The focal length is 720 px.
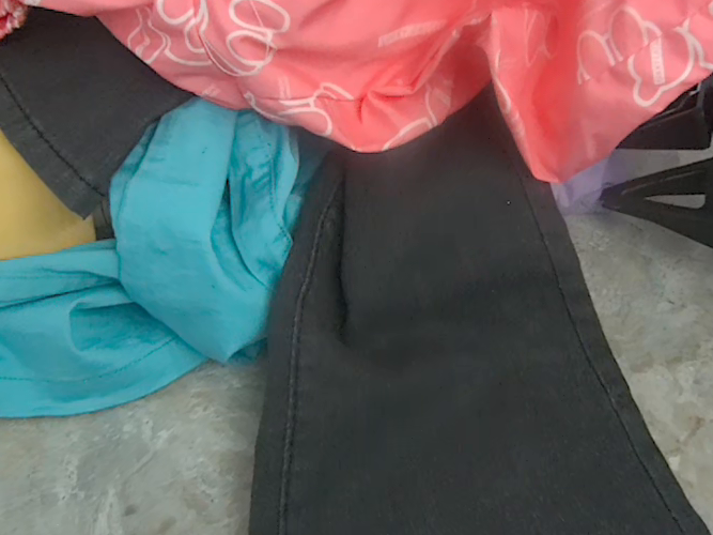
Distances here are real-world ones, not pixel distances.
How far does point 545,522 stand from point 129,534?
0.179 m

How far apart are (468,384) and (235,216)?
0.450 ft

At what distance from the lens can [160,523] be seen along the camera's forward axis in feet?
1.070

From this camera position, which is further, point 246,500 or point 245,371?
point 245,371

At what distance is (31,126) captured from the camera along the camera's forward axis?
0.354 meters

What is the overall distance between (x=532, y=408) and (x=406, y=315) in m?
0.075

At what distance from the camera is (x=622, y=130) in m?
0.306

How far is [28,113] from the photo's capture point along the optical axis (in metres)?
0.356

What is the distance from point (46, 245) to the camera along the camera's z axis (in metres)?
0.358

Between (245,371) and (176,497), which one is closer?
(176,497)

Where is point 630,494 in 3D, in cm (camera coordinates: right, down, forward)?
(12.7, 9.6, 33.4)

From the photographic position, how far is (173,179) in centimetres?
33.4

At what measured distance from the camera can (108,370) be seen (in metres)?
0.345

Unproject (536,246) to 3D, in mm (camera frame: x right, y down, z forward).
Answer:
(89, -10, 349)

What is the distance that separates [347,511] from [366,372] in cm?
5.5

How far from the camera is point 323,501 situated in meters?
0.324

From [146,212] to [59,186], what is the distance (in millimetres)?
44

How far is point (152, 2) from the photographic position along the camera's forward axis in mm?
305

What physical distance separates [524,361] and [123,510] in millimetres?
196

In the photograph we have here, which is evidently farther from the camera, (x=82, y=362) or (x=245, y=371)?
(x=245, y=371)

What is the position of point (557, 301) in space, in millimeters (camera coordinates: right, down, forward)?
(103, 15, 362)
